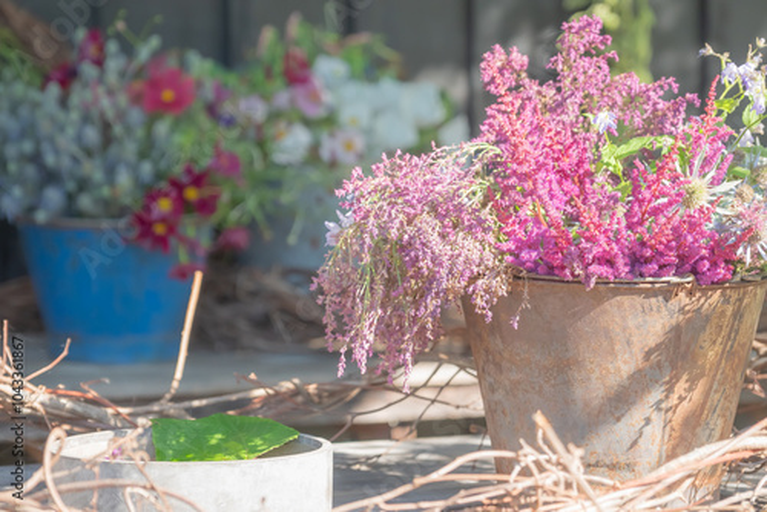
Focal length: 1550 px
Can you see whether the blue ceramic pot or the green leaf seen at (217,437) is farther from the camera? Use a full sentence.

Seen from the camera, of the blue ceramic pot and the green leaf seen at (217,437) the further one is the blue ceramic pot.

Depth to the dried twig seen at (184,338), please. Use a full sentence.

The dried twig seen at (184,338) has a depth from the camera of 1.43 meters.

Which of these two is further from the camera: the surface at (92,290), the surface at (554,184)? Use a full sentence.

Of the surface at (92,290) and the surface at (554,184), the more remote from the camera is the surface at (92,290).

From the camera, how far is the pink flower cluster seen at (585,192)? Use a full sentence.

Relative to the camera, the pink flower cluster seen at (585,192) sits at a depth of 1.26 meters.

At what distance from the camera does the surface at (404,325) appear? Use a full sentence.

The surface at (404,325) has a depth from the camera of 1.31 meters.

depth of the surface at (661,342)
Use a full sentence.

The z-distance from the camera to the surface at (661,342) is 1.27 meters.

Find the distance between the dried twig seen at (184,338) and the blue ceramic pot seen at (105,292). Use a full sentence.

Measured in 3D, the distance from the dried twig seen at (184,338) to the blue ceramic pot seen at (105,292) is 0.82 meters.

